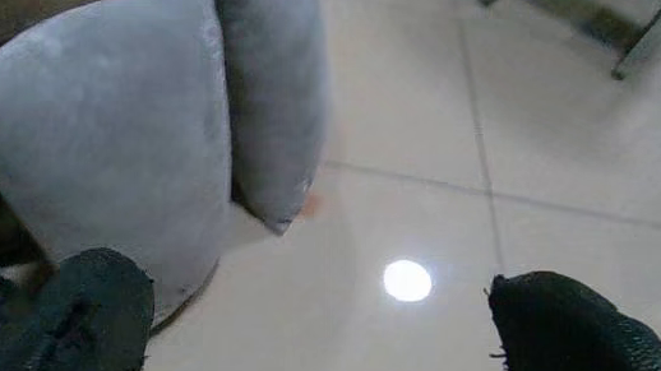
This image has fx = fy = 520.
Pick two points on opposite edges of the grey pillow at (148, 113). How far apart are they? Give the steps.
True size: about 23.9 cm
Endpoints: (27, 226), (221, 47)
Size in pixels = sqrt((221 - 27)^2 + (226 - 47)^2) = 264 px
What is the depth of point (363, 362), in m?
0.722
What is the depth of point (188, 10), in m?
0.452
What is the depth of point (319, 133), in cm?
75.2
